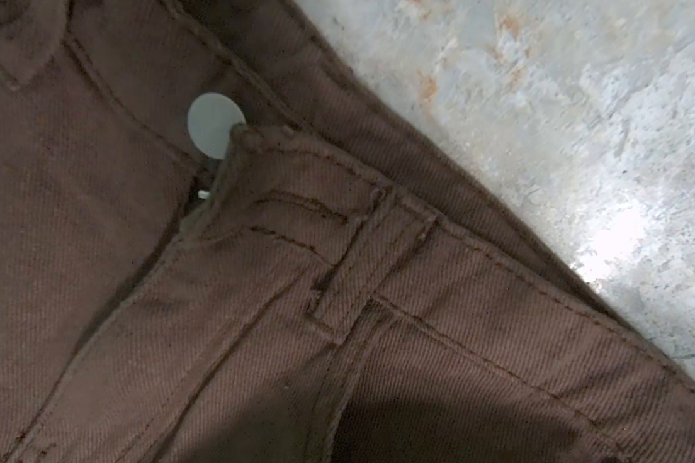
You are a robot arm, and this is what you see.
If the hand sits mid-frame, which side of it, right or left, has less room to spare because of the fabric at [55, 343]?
left

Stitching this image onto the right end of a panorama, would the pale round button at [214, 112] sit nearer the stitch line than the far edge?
yes

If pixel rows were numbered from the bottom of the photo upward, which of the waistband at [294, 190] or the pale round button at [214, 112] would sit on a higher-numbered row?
the pale round button

